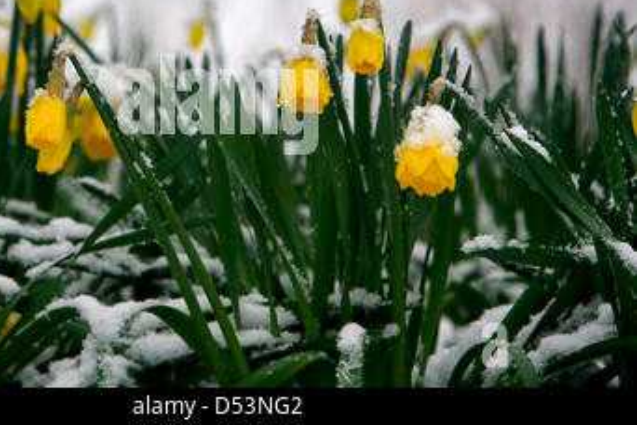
Q1. How far off is the yellow petal near <45, 122> from whoever took this picture? Measure in centimetres. Tell me briefly.
A1. The depth is 91.8cm.

Q2. Give me the depth of the green leaf near <282, 370>. Measure in centimetres. Tell me briefly.
A2. About 91.0cm from the camera.

Q3. Looking at this photo, what's the depth of the point at <300, 64>? Measure in centimetres. Tell me briefly.
A3. Depth: 91.0cm.

Q4. Need depth of the daffodil bud near <429, 151> from the camera. Measure in centimetres. Tell me briefly.
A4. Looks like 86.7cm.

Q5. the depth at the point at <431, 170>? Measure in centimetres. Tell me briefly.
A5. 87.4cm or so.

